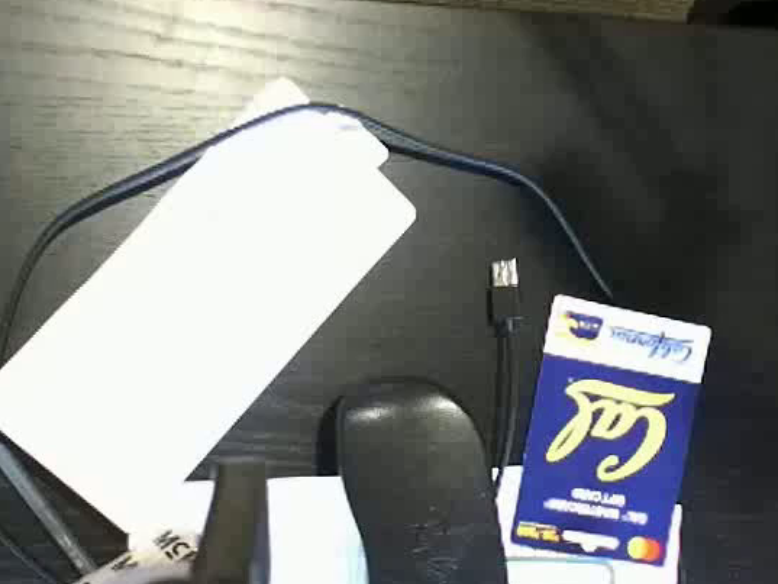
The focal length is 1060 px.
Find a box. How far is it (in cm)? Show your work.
Location: (199, 309)
Edges: (58, 477), (354, 122)
Size in the image = sqrt((354 - 58)**2 + (477 - 122)**2) = 462 px
Real size ~ 21.9 cm
Depth = focal length * real size / size in the image = 1060 * 21.9 / 462 = 50.2 cm
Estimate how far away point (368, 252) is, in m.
0.522
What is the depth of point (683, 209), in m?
0.566
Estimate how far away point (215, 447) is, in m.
0.505
